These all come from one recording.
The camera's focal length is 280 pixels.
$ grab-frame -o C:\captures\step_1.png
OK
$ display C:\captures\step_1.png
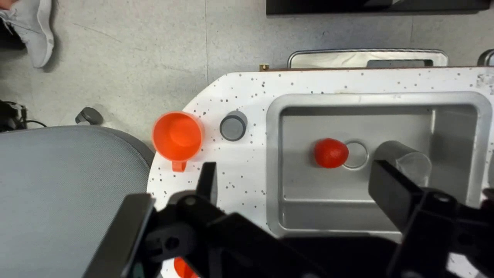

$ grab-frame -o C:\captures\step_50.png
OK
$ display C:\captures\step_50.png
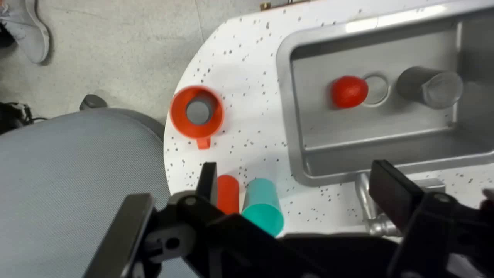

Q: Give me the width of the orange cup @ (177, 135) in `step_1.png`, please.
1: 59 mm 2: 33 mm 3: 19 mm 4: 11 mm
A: 1: 59 mm
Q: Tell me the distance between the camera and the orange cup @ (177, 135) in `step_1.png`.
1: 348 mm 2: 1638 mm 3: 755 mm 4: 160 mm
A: 1: 348 mm
